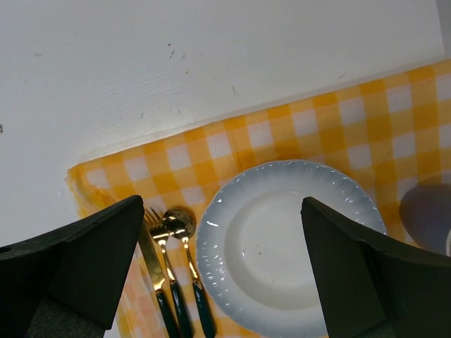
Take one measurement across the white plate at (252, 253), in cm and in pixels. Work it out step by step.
Real size ≈ 20.3 cm
Opposite edges: (237, 322), (327, 166)
Size in the image = √((327 − 237)² + (322 − 166)²) = 180 px
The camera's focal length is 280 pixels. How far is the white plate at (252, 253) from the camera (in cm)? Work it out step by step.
Depth = focal length × real size ÷ size in the image = 280 × 20.3 ÷ 180 = 31.6 cm
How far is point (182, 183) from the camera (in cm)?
32.1
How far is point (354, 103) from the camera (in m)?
0.293
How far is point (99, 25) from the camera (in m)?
0.325
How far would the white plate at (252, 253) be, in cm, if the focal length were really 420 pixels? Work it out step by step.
Depth = focal length × real size ÷ size in the image = 420 × 20.3 ÷ 180 = 47.4 cm
